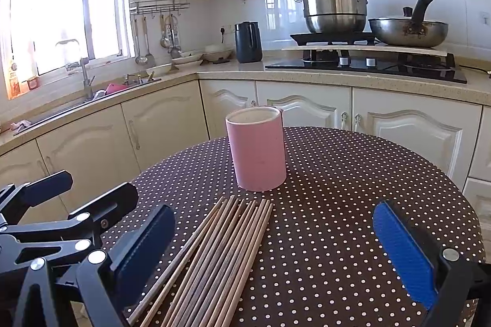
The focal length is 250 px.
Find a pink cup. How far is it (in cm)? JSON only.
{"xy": [256, 139], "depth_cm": 33.8}
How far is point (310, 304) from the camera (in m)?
0.187
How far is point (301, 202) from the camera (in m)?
0.336
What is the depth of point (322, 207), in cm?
32.0
